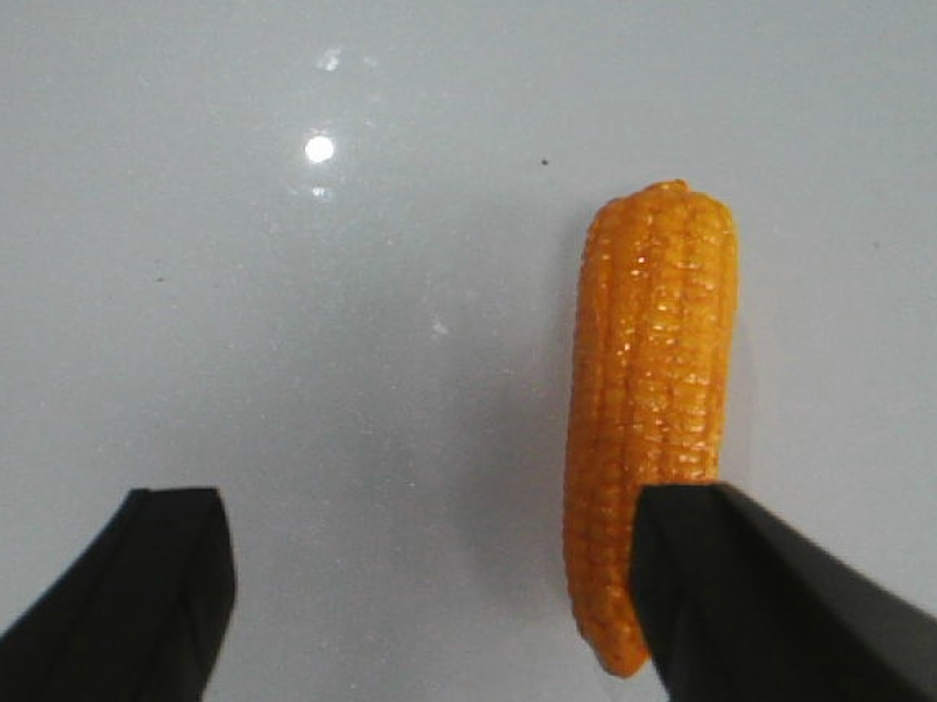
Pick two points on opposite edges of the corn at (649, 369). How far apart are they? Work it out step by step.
Physical size ≈ 13.7 cm
Endpoints: (616, 673), (670, 182)
Apparent size = sqrt((670 - 616)^2 + (673 - 182)^2) = 494 px
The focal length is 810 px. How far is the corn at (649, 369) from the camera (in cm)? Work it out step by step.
Distance = focal length * physical size / apparent size = 810 * 13.7 / 494 = 22.5 cm
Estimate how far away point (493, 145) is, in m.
0.29
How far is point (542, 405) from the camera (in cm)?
25.9
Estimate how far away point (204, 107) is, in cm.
30.5
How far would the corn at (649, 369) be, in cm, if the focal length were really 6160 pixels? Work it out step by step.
Distance = focal length * physical size / apparent size = 6160 * 13.7 / 494 = 170.8 cm
